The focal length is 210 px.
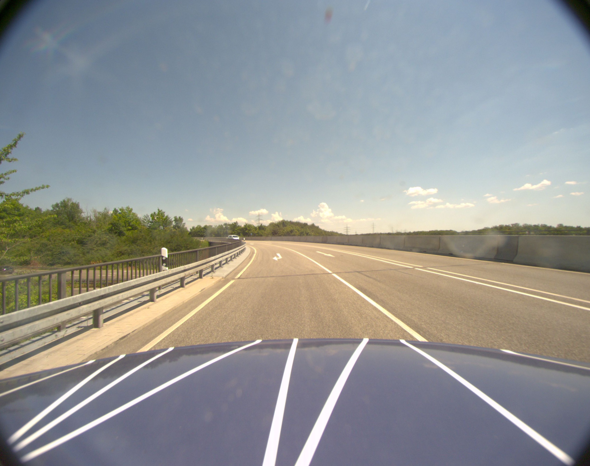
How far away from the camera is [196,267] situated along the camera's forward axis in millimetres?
6762

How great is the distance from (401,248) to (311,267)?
396 inches

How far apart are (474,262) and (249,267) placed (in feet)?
37.5

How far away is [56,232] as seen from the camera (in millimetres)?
57553

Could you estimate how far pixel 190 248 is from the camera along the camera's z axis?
60514 millimetres

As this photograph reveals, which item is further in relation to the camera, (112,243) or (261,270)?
(112,243)

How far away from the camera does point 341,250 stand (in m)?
20.1

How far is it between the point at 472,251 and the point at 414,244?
4.59 m

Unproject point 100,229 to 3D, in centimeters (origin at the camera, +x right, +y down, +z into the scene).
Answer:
(-5613, -173, 5955)

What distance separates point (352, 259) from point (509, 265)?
693 cm

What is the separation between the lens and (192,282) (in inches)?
295

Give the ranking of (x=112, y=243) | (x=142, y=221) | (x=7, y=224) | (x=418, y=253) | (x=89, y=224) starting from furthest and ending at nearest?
(x=89, y=224) > (x=142, y=221) > (x=112, y=243) > (x=418, y=253) > (x=7, y=224)

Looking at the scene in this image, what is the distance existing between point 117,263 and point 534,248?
70651mm

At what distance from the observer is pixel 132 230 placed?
207 feet

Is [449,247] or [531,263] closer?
[531,263]

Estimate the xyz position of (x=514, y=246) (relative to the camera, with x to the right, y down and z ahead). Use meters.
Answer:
(9.59, 0.51, 9.08)

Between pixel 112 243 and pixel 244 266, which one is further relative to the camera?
pixel 112 243

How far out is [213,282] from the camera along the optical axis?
7536 mm

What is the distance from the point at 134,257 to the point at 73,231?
940 inches

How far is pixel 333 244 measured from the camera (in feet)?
96.4

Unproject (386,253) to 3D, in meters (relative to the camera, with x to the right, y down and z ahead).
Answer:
(6.83, 1.37, 15.69)

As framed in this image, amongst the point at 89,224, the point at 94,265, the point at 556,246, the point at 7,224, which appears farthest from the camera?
the point at 89,224

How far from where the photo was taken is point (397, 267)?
9613 millimetres
